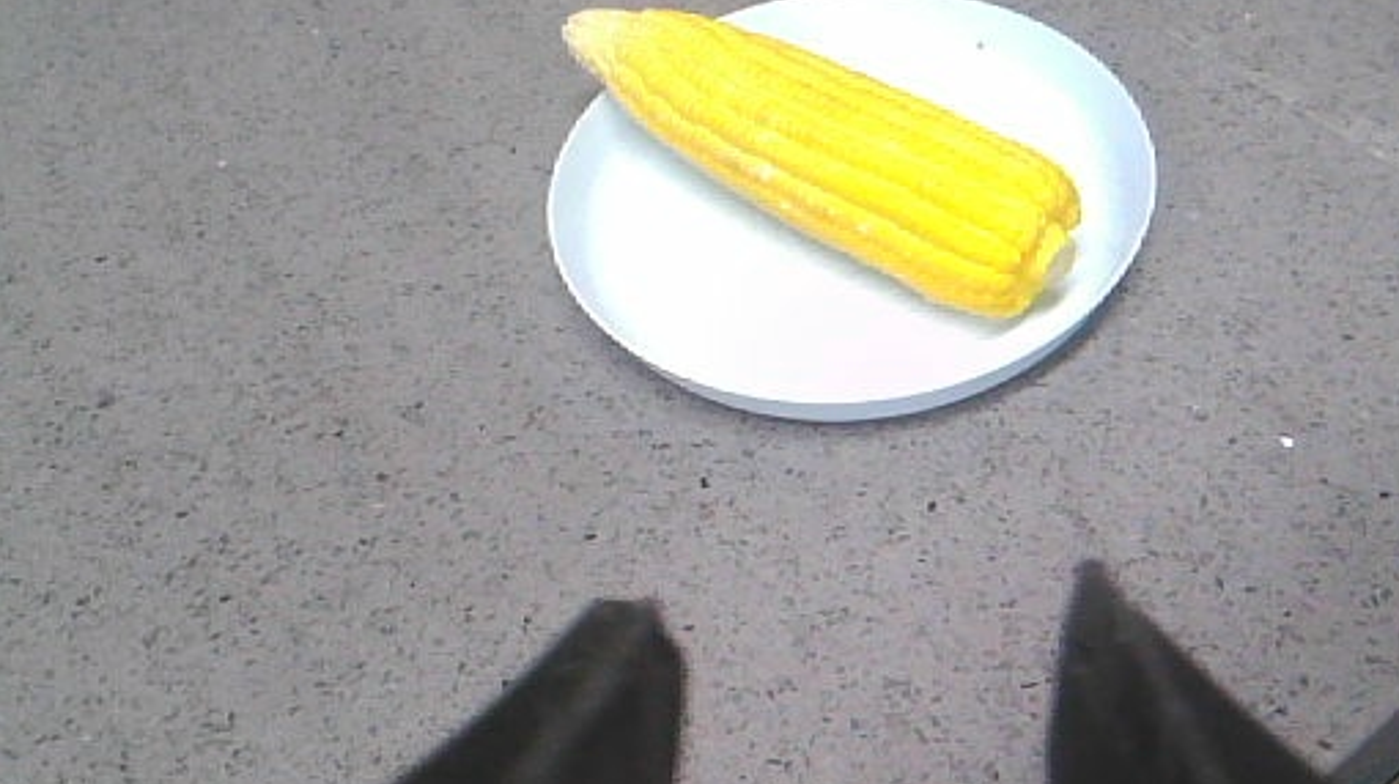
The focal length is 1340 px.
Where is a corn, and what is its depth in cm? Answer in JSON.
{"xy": [862, 163], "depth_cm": 37.4}
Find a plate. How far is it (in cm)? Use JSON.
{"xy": [736, 305], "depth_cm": 39.5}
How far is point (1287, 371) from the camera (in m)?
0.37
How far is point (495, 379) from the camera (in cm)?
38.9
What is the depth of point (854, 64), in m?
0.46
